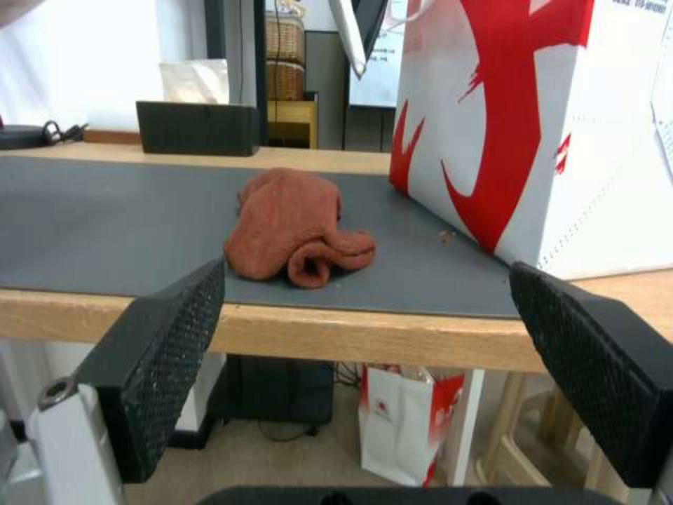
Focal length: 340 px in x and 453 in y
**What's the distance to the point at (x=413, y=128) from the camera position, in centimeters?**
Depth: 43.8 cm.

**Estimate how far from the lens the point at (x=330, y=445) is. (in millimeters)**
1133 mm from the camera.

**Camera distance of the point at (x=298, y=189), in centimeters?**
27.4 cm.

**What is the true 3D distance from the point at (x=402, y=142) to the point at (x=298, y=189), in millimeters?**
About 245 mm apart.

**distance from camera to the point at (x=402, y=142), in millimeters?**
Looks like 471 mm.

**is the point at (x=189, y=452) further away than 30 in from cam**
Yes

